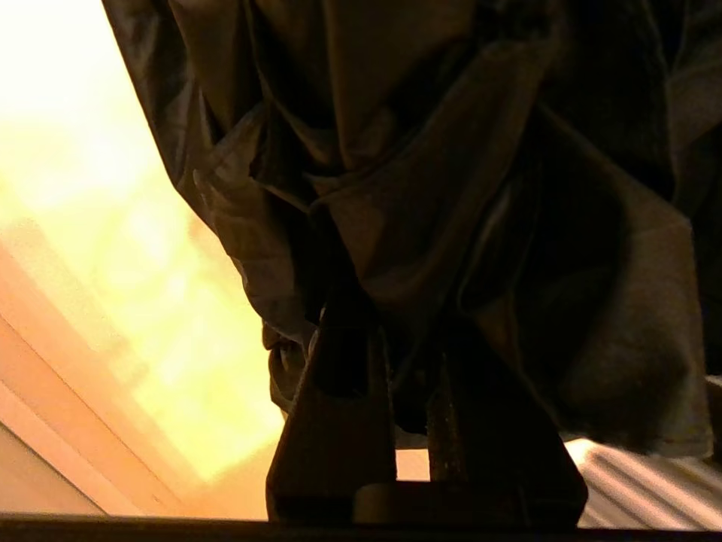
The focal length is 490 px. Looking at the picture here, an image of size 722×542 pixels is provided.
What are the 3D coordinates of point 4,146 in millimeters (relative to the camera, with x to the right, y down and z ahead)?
(-156, -54, 207)

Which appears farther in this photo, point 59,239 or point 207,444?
point 207,444

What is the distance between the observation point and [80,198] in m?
0.233

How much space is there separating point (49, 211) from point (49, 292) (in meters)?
0.043

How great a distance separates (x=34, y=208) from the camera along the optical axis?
22.5cm

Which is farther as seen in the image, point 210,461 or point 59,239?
point 210,461

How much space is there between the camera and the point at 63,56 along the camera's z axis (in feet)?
0.672

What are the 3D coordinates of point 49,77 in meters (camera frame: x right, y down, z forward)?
(-0.134, -0.083, 0.205)

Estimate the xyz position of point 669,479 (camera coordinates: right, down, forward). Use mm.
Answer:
(423, 285, 661)

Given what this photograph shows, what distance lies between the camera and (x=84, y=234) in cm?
24.1

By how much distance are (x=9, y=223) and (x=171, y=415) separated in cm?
15.0

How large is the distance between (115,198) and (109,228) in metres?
0.016

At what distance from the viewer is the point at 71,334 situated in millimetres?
256

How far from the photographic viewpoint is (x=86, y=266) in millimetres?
248

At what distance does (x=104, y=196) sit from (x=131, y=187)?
1.3 centimetres

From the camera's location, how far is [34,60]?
201mm

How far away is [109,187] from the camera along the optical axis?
23.8 centimetres

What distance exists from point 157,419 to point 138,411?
0.014m

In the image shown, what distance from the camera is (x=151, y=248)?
261mm
